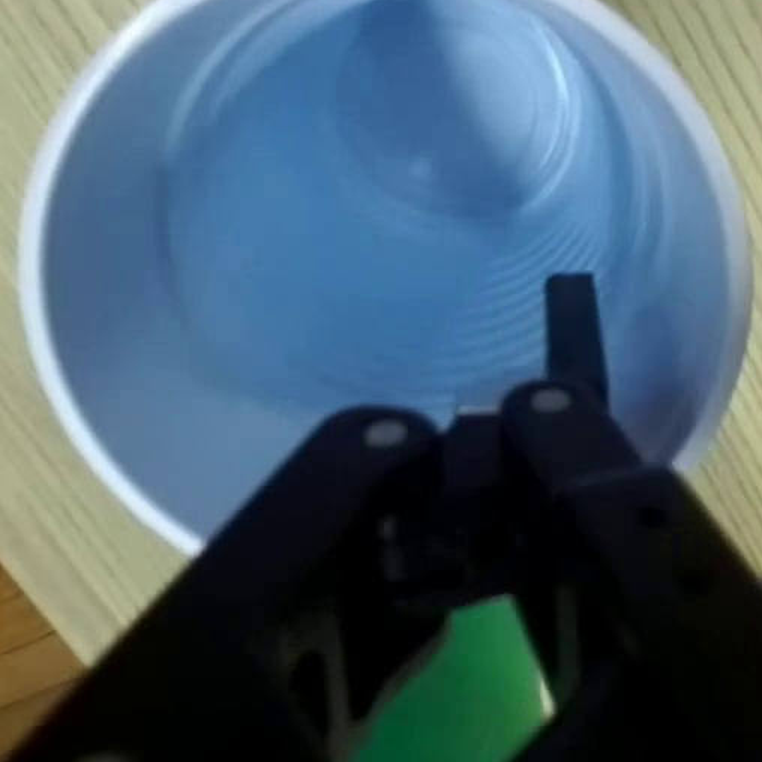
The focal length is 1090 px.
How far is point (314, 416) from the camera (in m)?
0.18
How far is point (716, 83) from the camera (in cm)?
24.9
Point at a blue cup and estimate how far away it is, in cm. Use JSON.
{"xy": [378, 131], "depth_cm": 24.5}
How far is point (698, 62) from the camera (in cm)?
24.7
